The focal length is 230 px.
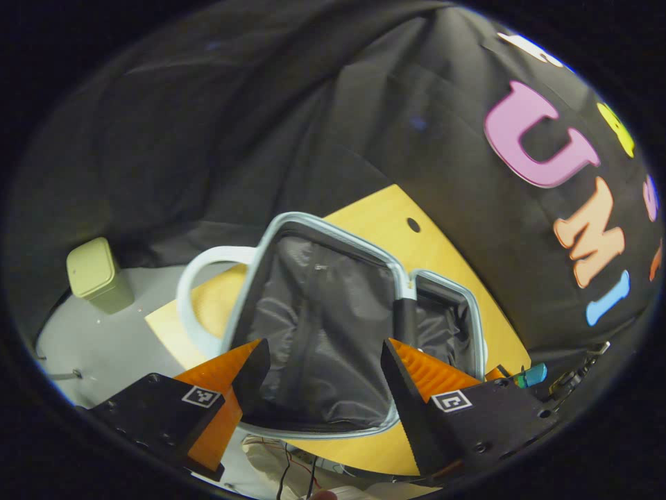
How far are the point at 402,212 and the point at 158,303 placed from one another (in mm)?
995

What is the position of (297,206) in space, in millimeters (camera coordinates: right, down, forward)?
(-160, -221, 969)

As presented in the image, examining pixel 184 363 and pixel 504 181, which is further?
pixel 504 181

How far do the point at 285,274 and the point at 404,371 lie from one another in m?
0.22

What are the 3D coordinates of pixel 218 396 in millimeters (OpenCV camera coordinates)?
(-44, 63, 59)

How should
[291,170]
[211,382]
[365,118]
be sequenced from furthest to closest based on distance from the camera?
[291,170] > [365,118] > [211,382]

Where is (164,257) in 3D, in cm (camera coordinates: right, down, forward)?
(-73.3, 3.6, 76.6)

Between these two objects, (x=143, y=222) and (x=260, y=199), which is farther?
(x=260, y=199)

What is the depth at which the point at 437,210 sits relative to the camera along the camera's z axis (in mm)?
682

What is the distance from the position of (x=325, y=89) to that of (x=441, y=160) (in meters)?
0.47

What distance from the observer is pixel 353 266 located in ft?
1.11

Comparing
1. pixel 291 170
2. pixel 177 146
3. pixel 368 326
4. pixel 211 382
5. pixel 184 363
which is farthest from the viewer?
pixel 291 170

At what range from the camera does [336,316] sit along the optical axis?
0.906ft

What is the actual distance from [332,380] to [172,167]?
0.69 meters

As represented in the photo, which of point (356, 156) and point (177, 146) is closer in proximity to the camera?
point (177, 146)

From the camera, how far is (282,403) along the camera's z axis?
172 mm

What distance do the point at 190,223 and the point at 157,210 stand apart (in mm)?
204

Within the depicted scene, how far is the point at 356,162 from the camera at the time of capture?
0.74 meters

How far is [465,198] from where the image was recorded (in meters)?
0.59

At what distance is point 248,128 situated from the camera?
1.818 feet

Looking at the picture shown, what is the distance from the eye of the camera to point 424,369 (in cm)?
9.3

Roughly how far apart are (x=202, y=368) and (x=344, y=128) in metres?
0.81

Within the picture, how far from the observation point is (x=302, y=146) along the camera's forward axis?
0.75 meters
